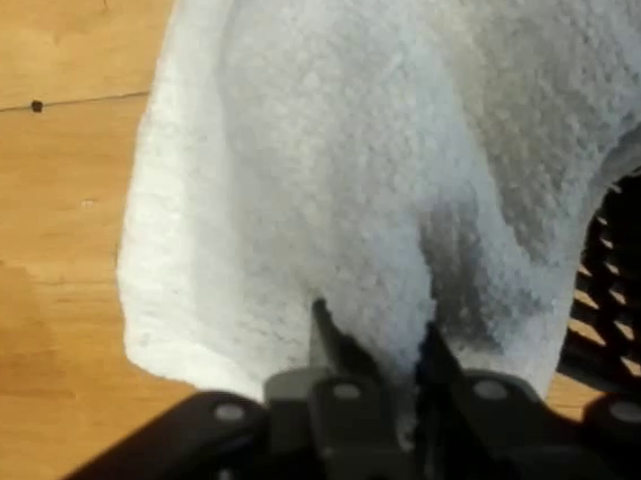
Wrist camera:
(1) Where in the image can you see the towel?
Solution: (399, 58)
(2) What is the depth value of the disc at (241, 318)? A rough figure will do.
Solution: I'd need a view that shows the disc, and this one doesn't.
